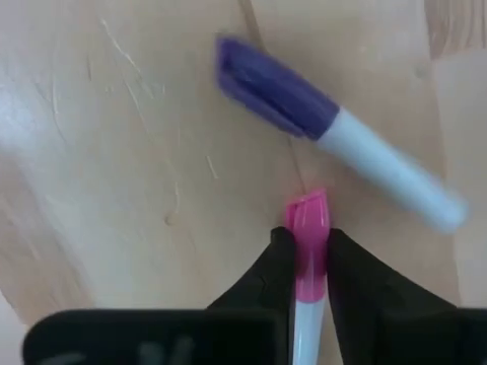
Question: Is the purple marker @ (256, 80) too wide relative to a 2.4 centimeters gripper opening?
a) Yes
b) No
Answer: b

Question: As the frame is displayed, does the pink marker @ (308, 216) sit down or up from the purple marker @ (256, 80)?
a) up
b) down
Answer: b

